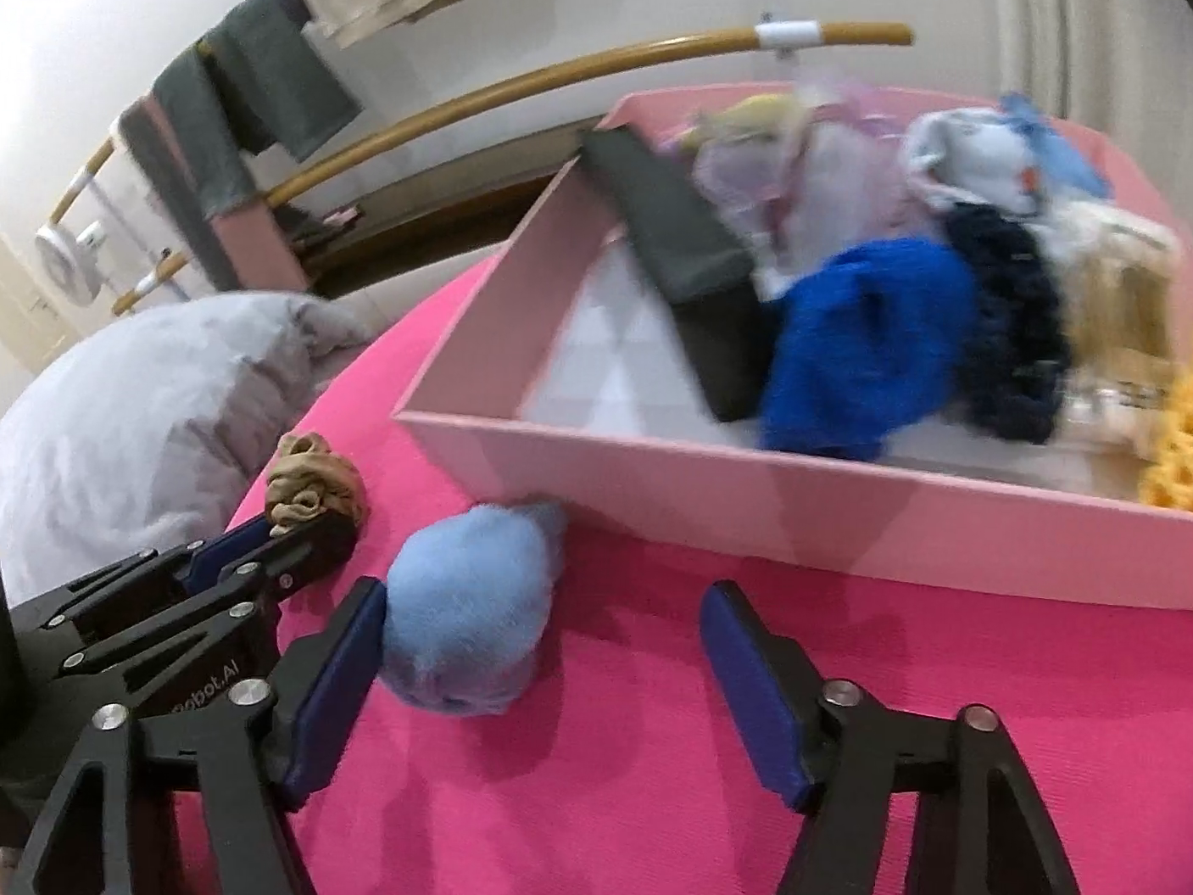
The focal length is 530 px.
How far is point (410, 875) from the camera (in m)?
0.11
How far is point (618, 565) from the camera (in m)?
0.14
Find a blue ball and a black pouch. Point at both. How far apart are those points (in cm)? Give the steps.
Blue ball: at (465, 606), depth: about 10.7 cm
Black pouch: at (686, 246), depth: about 12.5 cm
Offset across the image: about 10.1 cm
Depth offset = 12.5 - 10.7 = 1.8 cm
Straight-line distance = sqrt(offset across the image^2 + depth offset^2) = sqrt(10.1^2 + 1.8^2) = 10.3 cm
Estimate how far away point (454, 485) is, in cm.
17.9
